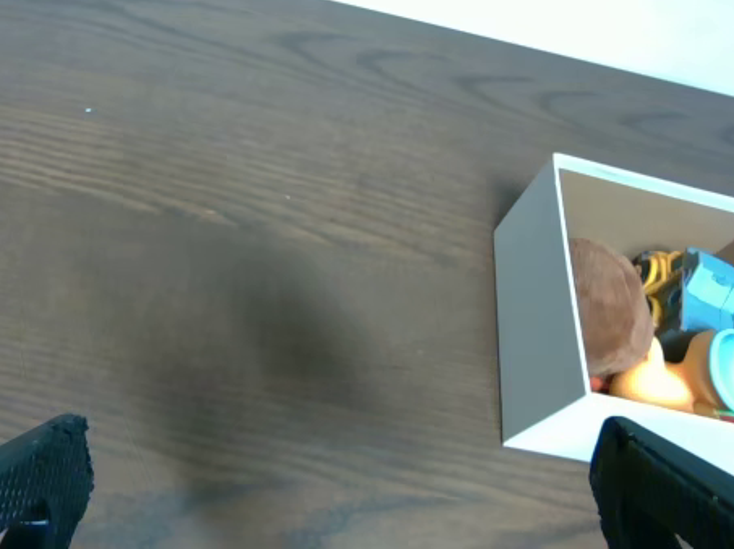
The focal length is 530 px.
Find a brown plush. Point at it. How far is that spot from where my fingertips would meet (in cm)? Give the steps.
Where the fingertips would meet: pixel (328, 445), depth ≈ 9.5 cm
Brown plush: pixel (616, 323), depth ≈ 33.8 cm
Forward = object depth - fingertip depth = 33.8 - 9.5 = 24.3 cm
Right of the fingertips ≈ 18.4 cm
Down from the fingertips ≈ 0.8 cm
Straight-line distance = √(forward² + right² + down²) = √(24.3² + 18.4² + 0.8²) = 30.5 cm
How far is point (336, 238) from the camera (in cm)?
42.7
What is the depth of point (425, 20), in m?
0.619
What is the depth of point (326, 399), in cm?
35.4
